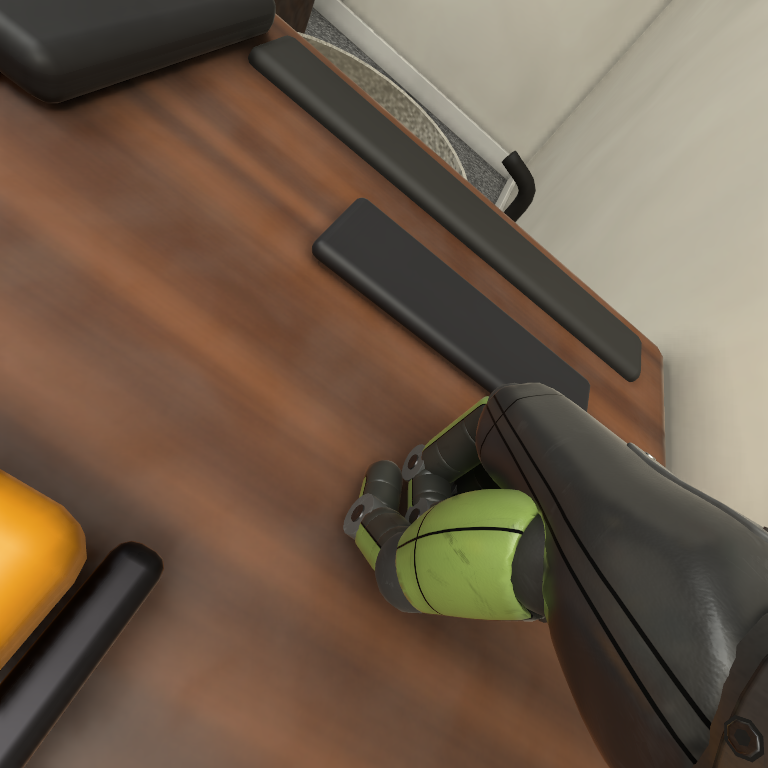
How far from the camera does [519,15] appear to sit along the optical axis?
1.613 m

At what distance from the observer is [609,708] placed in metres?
0.065

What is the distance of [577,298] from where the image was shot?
0.321 m

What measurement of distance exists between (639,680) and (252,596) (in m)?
0.119

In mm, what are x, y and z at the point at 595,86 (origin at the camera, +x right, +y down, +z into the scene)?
(827, -1163, 1672)

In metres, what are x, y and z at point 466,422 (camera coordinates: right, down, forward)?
(0.029, 0.013, 0.148)

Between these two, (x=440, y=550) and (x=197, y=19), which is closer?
(x=440, y=550)

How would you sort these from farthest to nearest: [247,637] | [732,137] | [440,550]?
[732,137] → [247,637] → [440,550]

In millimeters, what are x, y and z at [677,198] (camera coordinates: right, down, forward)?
(377, -238, 549)

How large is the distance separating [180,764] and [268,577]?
0.051 m

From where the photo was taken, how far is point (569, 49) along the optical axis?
1.625m

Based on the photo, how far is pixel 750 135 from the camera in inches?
19.51

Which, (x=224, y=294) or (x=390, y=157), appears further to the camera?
(x=390, y=157)

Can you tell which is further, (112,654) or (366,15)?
(366,15)

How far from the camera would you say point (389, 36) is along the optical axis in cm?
181.9

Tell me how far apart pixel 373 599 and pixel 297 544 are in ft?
0.119

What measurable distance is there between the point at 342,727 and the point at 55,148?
0.815ft

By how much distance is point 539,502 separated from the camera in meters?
0.093

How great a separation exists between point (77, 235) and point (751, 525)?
22.1cm

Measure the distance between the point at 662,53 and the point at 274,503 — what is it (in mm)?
1494

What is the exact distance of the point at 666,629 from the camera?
61 millimetres

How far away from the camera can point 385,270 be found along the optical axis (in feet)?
0.747

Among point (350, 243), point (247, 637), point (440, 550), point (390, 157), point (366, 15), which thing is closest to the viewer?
point (440, 550)
